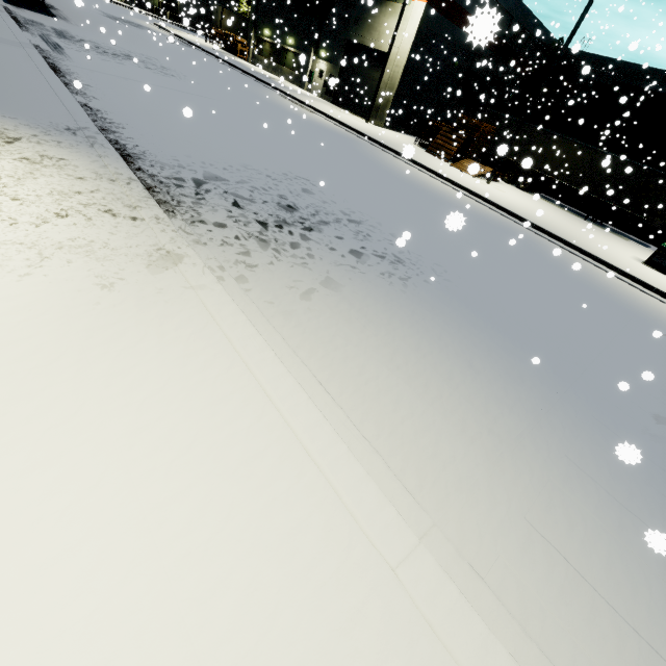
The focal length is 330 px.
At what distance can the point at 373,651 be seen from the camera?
2.02 metres

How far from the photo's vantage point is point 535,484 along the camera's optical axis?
3766mm

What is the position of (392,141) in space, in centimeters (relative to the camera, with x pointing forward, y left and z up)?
(2200, -395, 1268)

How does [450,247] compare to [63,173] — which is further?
[450,247]

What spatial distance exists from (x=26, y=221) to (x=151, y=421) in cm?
350

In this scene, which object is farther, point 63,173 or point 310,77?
point 310,77

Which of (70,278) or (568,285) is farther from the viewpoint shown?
(568,285)

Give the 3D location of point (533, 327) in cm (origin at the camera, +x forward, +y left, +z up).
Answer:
(702, -422, 12)

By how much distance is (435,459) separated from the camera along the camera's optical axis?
3623 mm

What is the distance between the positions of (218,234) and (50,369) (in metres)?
3.78

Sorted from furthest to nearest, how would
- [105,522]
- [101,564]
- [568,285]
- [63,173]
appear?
1. [568,285]
2. [63,173]
3. [105,522]
4. [101,564]

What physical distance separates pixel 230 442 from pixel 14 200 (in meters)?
4.59

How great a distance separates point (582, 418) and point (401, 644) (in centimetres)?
449

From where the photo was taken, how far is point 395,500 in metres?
3.03

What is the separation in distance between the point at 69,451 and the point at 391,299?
496cm

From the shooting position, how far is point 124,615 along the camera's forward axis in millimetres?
1830

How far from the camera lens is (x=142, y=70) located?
15.6m

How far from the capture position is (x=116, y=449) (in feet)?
8.05

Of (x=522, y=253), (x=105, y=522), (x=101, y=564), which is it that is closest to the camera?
(x=101, y=564)

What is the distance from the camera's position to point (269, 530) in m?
2.37

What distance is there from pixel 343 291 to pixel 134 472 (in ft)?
13.4

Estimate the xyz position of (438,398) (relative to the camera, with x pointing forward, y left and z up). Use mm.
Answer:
(4383, -1390, -856)

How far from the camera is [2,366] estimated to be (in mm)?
2670
